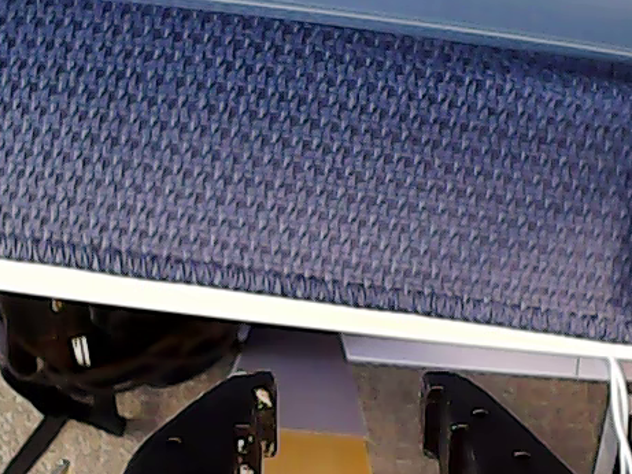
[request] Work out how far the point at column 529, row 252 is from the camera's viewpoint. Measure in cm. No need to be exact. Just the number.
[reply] 24
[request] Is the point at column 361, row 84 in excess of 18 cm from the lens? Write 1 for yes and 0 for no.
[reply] 1
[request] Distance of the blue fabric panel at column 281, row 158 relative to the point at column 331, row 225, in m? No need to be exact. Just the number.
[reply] 0.02
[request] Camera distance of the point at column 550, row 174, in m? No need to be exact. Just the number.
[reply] 0.24
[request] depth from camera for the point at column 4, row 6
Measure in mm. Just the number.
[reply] 229
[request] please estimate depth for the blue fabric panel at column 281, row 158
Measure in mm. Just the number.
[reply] 236
